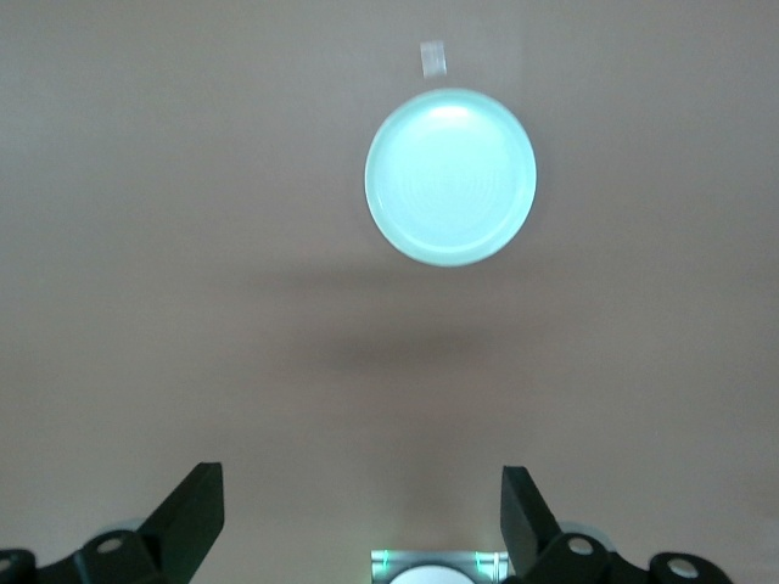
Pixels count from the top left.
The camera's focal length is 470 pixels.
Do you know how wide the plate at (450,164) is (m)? Around 0.183 metres, I'd say.
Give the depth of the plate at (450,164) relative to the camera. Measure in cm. Roughly 50.6 centimetres.
